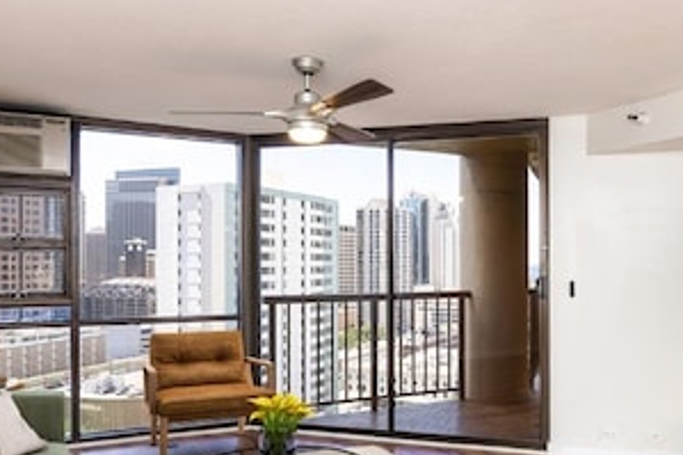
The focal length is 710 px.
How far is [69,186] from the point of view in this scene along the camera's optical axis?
536 centimetres

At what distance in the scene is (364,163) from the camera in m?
5.71

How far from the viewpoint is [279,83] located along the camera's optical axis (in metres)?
4.18

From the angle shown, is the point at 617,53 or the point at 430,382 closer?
the point at 617,53

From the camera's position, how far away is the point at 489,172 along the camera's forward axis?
18.0 ft

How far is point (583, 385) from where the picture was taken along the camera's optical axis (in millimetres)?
4816

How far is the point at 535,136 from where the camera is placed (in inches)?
202

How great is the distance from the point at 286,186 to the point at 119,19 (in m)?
2.81

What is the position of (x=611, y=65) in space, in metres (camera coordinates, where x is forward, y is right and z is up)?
(3.67, 1.44, 0.86)

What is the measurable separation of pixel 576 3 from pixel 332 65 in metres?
1.37

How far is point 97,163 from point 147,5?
274 centimetres

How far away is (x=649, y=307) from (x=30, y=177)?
14.5ft

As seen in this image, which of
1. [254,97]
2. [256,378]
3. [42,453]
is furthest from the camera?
[256,378]

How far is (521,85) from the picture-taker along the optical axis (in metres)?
4.15

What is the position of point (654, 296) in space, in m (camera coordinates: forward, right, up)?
(4.64, 2.16, -0.47)

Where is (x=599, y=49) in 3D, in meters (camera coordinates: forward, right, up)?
(3.42, 1.28, 0.88)

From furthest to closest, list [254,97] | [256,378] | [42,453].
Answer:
[256,378] → [254,97] → [42,453]

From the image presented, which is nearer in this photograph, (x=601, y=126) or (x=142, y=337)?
(x=601, y=126)

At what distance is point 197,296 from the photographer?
583 centimetres

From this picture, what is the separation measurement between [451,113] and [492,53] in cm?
139

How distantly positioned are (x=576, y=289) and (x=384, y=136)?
1.86 m

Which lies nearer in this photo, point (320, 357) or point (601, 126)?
point (601, 126)

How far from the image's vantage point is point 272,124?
5.42 meters
